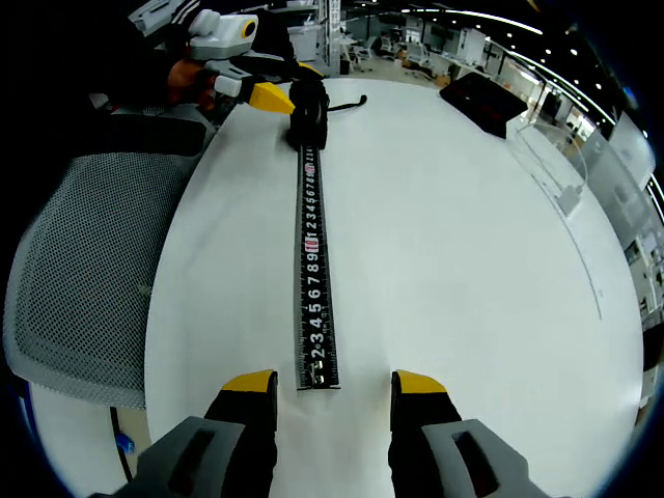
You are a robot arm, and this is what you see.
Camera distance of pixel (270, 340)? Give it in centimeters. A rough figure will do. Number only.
14
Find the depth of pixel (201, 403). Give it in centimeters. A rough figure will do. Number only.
12
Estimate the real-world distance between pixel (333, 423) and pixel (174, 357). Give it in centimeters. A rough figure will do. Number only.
13
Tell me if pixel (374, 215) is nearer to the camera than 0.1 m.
no
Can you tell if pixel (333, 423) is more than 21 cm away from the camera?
no
